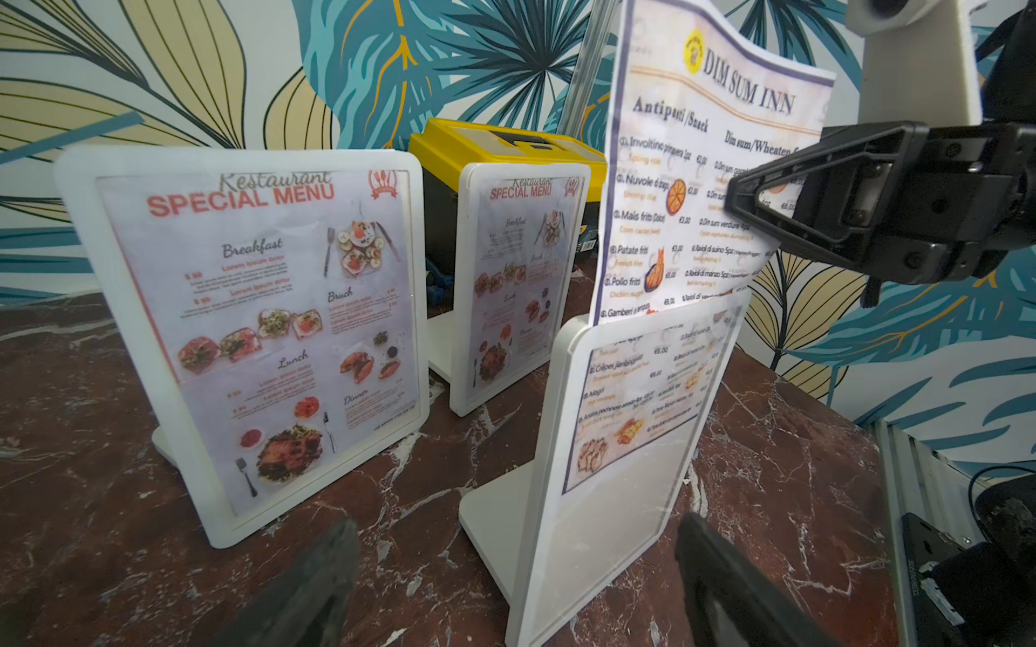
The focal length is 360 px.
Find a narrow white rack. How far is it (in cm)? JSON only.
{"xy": [605, 505], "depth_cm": 22.5}
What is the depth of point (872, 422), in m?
0.606
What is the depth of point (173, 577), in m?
0.217
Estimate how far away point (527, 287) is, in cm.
36.8
